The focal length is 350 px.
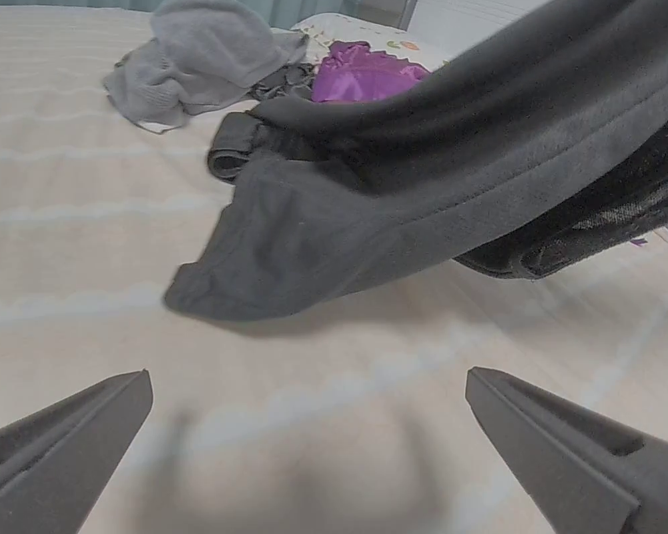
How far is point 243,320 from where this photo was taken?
0.170 meters

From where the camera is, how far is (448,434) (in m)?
0.163

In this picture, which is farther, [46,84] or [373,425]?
[46,84]

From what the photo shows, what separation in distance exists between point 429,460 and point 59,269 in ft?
0.689

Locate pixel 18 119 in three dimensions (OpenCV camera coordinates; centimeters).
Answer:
(-29.7, -12.7, 22.8)

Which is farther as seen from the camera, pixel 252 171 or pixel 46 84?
pixel 46 84

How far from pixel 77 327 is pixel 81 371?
2.4 centimetres

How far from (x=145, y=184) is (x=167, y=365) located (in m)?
0.146

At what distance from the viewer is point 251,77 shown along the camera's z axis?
1.268ft

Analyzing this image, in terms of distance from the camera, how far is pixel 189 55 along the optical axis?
11.45 inches

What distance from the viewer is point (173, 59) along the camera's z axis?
27.5cm

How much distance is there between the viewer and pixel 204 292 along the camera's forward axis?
0.172 metres

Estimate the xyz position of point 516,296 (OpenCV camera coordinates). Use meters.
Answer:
(0.145, 0.026, 0.261)

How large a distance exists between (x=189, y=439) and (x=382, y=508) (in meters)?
0.083

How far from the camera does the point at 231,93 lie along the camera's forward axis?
0.377 meters

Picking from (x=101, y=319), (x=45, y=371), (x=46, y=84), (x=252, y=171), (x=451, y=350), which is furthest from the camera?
(x=46, y=84)

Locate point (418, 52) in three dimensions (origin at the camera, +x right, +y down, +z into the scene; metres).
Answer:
(0.203, -0.483, 0.686)

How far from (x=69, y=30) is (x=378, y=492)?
862mm

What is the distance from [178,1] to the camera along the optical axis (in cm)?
30.6

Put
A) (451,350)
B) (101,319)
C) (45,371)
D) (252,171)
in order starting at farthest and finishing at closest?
(252,171), (451,350), (101,319), (45,371)

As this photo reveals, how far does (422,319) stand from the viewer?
0.708 feet

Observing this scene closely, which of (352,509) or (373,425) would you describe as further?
(373,425)

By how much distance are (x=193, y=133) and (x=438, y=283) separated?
260 mm
